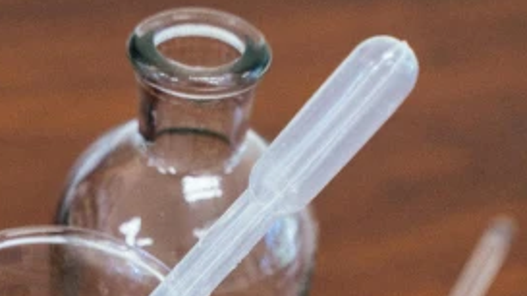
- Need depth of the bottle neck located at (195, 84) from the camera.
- Around 55.3 cm.
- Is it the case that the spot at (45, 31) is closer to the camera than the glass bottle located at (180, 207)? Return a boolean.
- False
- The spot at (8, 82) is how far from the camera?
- Around 72.7 cm.
